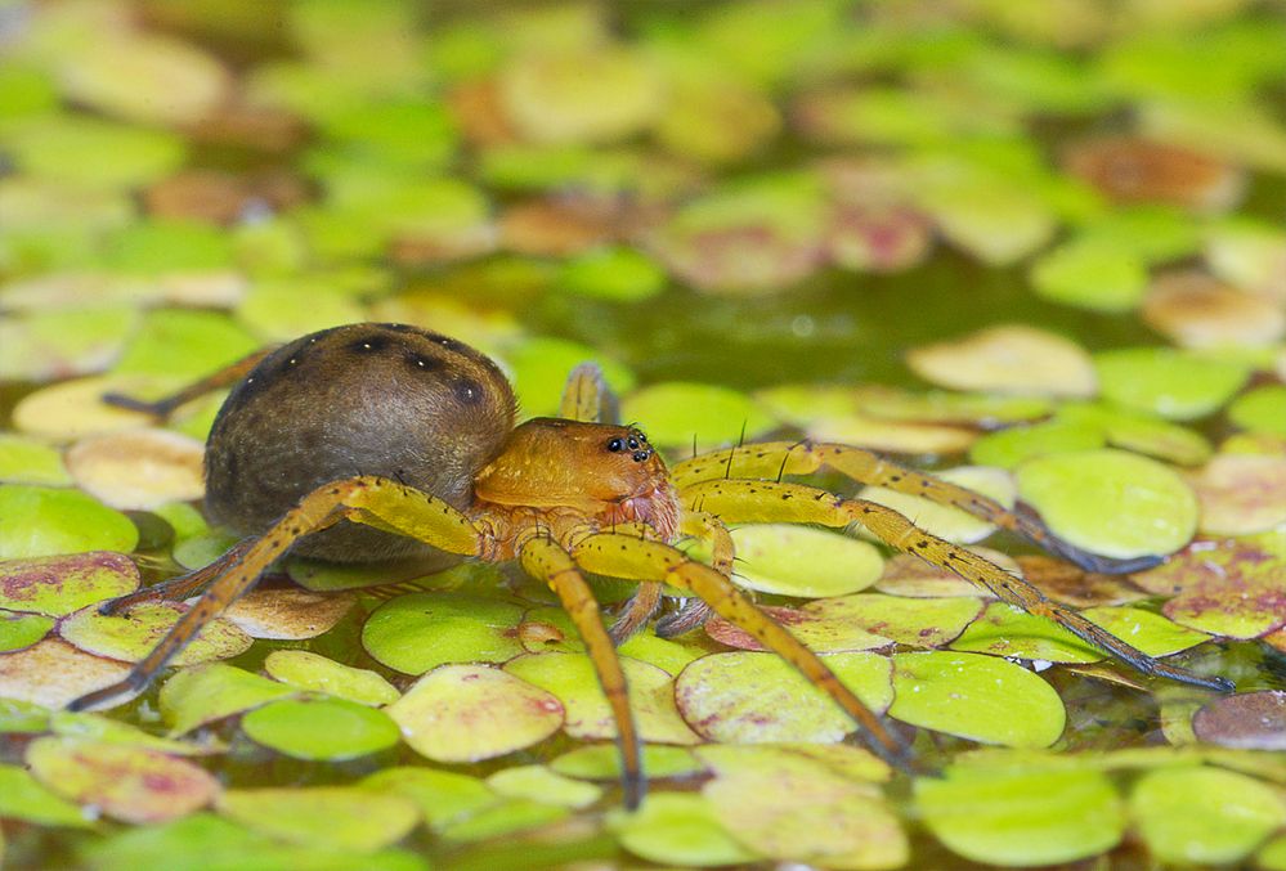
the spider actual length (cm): 4.6
